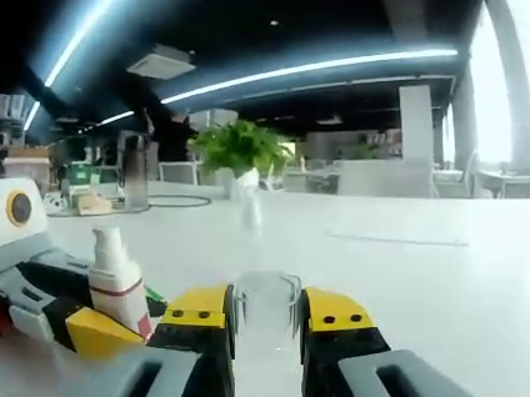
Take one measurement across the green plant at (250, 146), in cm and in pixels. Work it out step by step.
Physical size ≈ 29.1 cm
Edges: (201, 153), (279, 143)
Apparent size = √((279 − 201)² + (153 − 143)²) = 79 px
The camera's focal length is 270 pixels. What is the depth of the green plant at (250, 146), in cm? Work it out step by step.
Distance from the camera = focal length × physical size ÷ apparent size = 270 × 29.1 ÷ 79 = 99.5 cm
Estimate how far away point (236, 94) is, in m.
5.135
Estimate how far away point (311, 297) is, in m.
0.092
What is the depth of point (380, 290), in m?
0.272
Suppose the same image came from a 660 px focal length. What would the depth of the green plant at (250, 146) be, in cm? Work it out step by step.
Distance from the camera = focal length × physical size ÷ apparent size = 660 × 29.1 ÷ 79 = 243.1 cm
